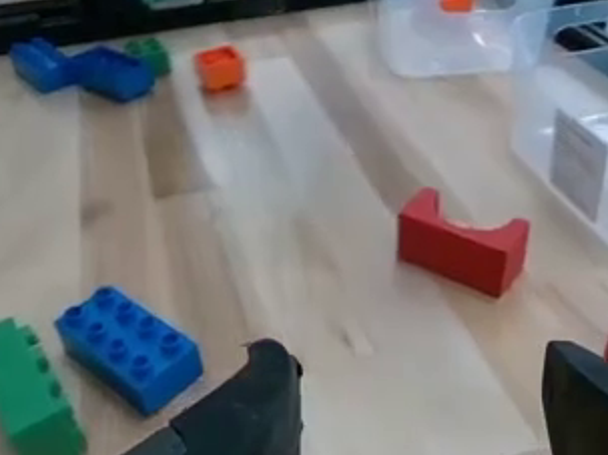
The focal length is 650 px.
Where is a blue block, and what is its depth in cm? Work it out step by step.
Pixel: (139, 355)
Endpoints: (102, 379), (154, 315)
Size in the image = √((154 − 102)² + (379 − 315)²) = 82 px
Physical size ≈ 3.4 cm
Distance from the camera = focal length × physical size ÷ size in the image = 650 × 3.4 ÷ 82 = 27.0 cm
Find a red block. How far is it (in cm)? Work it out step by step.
Pixel: (474, 257)
Endpoints: (400, 221), (522, 262)
Size in the image = √((522 − 400)² + (262 − 221)²) = 129 px
Physical size ≈ 6.4 cm
Distance from the camera = focal length × physical size ÷ size in the image = 650 × 6.4 ÷ 129 = 32.2 cm
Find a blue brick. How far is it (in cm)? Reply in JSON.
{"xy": [113, 75], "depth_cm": 49.8}
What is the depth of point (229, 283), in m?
0.339
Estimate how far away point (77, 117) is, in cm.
48.9
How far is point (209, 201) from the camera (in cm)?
39.7
